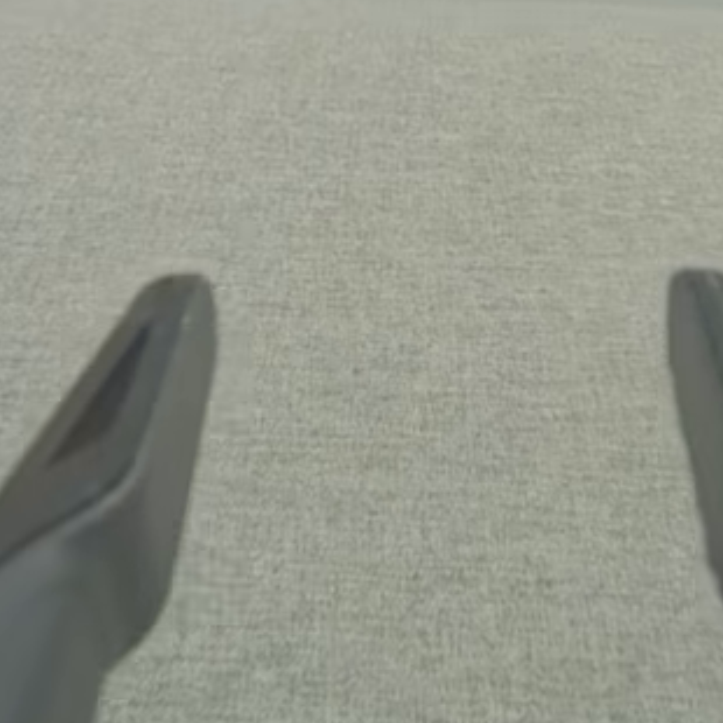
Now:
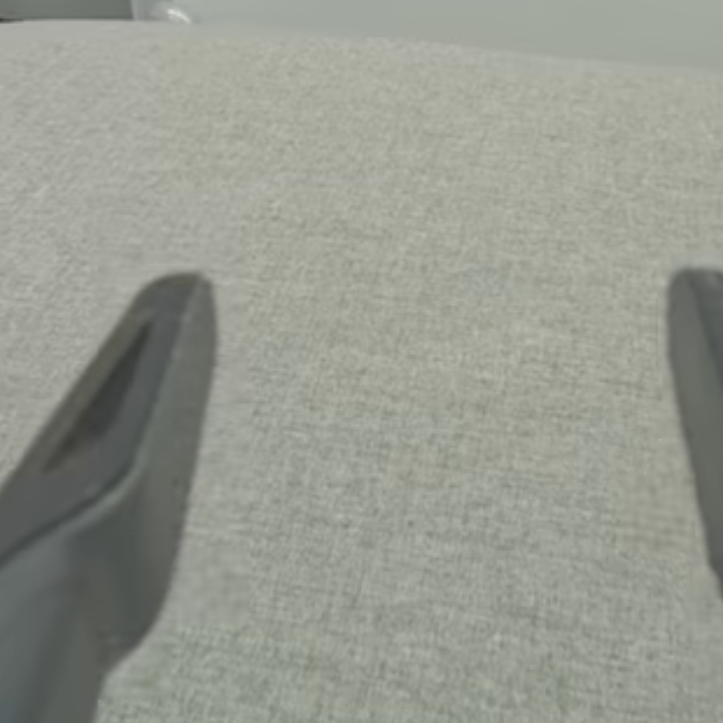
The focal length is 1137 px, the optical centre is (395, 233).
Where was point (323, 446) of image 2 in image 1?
out of view
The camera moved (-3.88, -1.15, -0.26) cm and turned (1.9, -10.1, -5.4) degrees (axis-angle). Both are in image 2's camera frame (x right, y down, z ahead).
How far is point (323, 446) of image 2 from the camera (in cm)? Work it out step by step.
Match in image 1: out of view, so can't triangulate
Depth ≈ 25.7 cm
